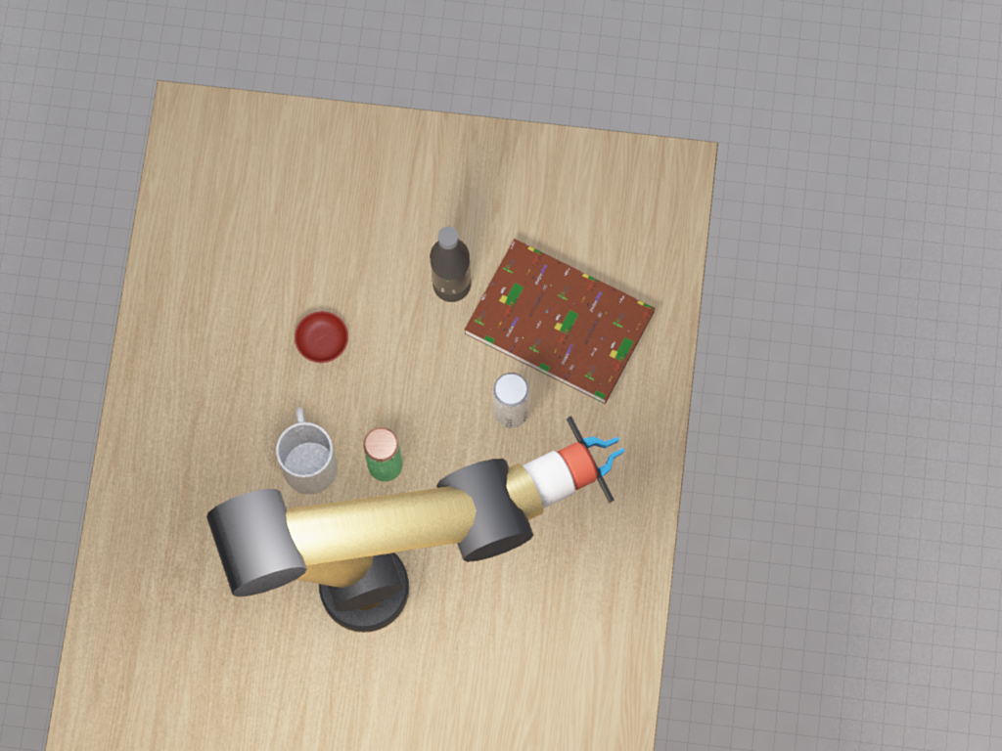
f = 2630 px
(1) How far back from the lens is the can located at (x=383, y=454) in meters? Leave out the unit.
Solution: 3.9
(2) Looking at this photo, what's the depth of the bowl located at (x=321, y=336) in meters? Leave out the unit.
Solution: 4.1
(3) how far away is the can located at (x=383, y=454) from point (x=706, y=284)
Give it in meters. Leave out the unit.
Solution: 1.1
(4) Range to the mug located at (x=306, y=457) in meters? Leave out the unit.
Solution: 4.0
(5) Guess how far the bottle located at (x=450, y=266) is from the lens. Give it in meters. Leave out the unit.
Solution: 3.9
(6) Please tell me the depth of point (x=706, y=284) as seen from the camera. Give it in meters. Leave out the unit.
Solution: 4.8
